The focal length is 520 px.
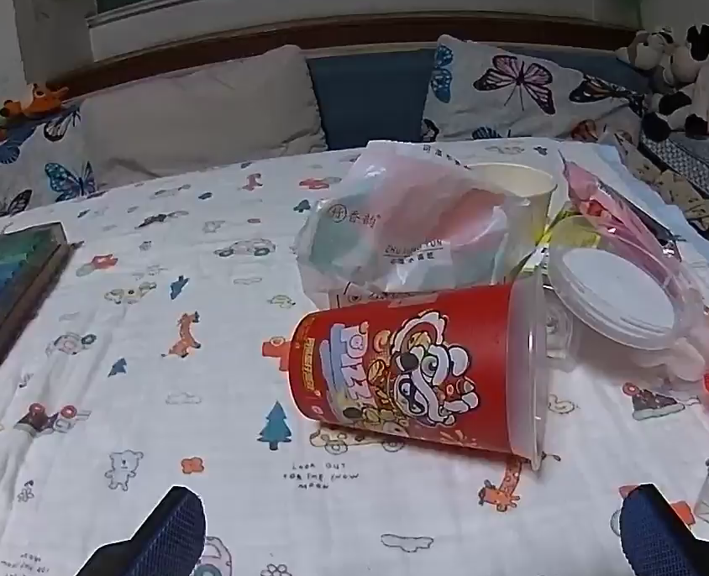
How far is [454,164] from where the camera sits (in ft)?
0.840

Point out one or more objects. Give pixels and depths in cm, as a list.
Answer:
- red cup (417,374): 20.8 cm

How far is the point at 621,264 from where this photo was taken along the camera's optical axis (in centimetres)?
28.1

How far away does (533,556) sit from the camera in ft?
0.608

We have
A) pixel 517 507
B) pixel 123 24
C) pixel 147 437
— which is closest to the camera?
pixel 517 507

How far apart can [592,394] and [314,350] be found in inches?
6.09

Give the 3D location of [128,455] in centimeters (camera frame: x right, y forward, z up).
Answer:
(-12.7, 25.7, -8.9)

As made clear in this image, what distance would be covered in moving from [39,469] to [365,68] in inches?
49.15

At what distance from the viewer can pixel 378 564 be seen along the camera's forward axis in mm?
192

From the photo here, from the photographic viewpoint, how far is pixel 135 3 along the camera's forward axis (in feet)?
5.706

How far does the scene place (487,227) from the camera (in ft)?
0.851

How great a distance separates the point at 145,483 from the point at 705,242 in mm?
480

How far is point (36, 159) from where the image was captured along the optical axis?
118.5 cm

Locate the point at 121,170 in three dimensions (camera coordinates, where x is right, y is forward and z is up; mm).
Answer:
(-574, 1161, 296)

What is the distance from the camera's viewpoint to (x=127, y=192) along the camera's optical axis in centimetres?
62.4

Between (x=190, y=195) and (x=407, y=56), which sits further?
(x=407, y=56)

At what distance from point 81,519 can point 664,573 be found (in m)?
0.256

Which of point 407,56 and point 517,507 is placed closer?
point 517,507
